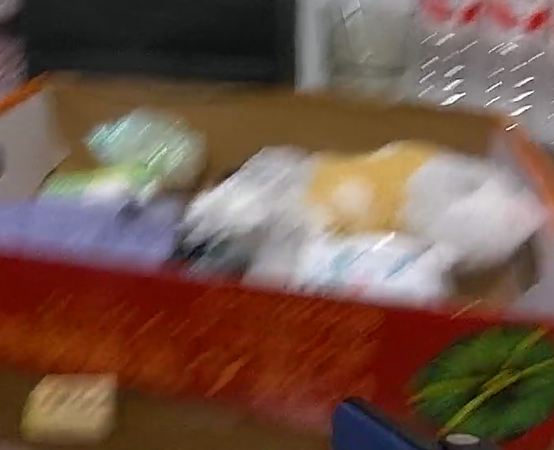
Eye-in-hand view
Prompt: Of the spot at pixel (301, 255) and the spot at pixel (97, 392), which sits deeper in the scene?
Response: The spot at pixel (301, 255)

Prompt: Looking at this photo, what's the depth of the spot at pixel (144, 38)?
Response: Roughly 51.7 centimeters

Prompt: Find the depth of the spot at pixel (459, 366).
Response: Roughly 20.2 centimeters

